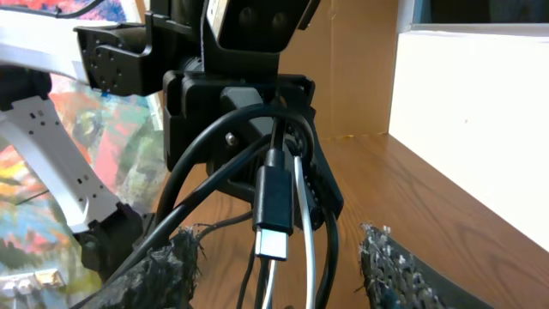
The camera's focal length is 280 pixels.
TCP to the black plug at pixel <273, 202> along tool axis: 2 centimetres
